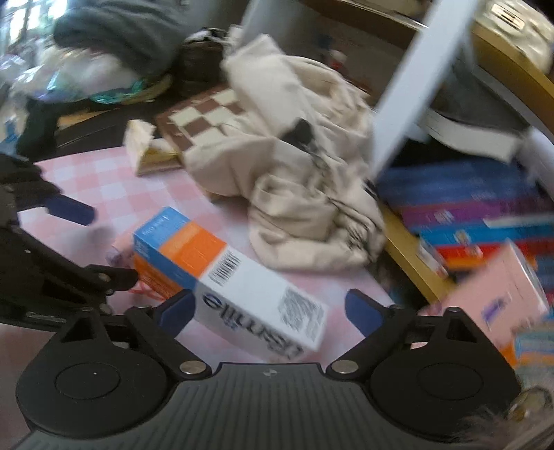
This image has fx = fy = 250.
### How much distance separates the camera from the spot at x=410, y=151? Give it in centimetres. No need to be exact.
32

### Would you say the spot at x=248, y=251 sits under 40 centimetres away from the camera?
yes

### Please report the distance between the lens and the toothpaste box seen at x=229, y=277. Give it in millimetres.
167

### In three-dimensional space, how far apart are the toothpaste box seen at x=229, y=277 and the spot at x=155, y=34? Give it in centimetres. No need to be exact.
34

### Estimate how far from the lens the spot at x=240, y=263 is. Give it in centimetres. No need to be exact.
18

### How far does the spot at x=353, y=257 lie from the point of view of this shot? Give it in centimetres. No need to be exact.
26

